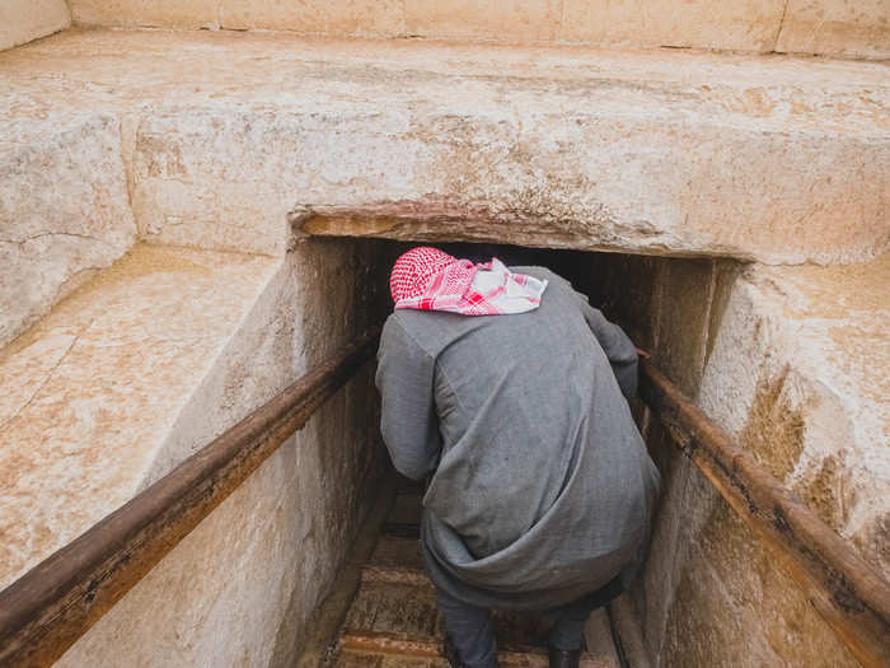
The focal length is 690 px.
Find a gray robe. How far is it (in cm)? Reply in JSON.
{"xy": [519, 445], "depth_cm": 128.9}
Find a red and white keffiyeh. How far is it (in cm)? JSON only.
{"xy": [460, 285], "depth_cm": 136.5}
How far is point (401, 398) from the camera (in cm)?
136.9
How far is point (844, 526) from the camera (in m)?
1.005
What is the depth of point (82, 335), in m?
1.198
